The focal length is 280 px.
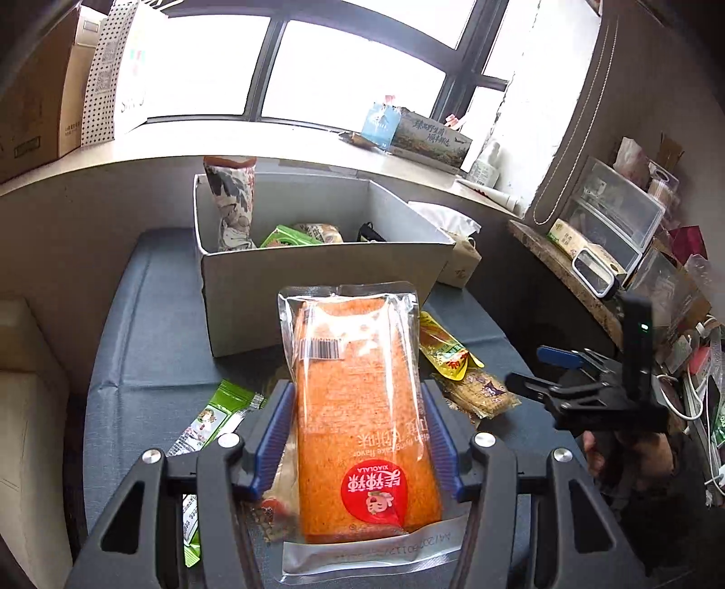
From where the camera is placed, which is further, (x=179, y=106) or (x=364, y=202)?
(x=179, y=106)

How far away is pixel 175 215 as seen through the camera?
0.377 meters

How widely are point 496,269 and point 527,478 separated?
864 millimetres

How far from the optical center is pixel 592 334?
921 millimetres

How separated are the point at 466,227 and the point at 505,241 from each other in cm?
40.6

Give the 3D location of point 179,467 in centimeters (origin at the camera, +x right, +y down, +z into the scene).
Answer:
(-5.5, 4.7, 6.3)

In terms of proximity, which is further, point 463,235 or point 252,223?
point 463,235

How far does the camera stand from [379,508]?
84 mm

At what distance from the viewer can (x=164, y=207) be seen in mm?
357

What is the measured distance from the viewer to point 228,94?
25.03 inches

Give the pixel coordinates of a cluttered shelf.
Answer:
[625,236]

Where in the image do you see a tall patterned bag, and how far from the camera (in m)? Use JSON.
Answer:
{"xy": [234, 204], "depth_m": 0.285}

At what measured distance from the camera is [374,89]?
79.3cm

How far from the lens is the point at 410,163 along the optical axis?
28.10 inches

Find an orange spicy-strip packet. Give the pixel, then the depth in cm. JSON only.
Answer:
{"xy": [358, 408], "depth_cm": 11.1}

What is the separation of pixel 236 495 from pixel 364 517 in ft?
0.160

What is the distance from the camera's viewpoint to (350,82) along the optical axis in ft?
2.457

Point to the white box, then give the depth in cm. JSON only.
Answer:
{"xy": [317, 272], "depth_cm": 24.6}

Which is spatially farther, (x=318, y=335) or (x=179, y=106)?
(x=179, y=106)

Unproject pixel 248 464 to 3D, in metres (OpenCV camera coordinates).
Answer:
(-0.032, 0.044, 0.068)

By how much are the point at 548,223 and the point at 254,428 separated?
938mm
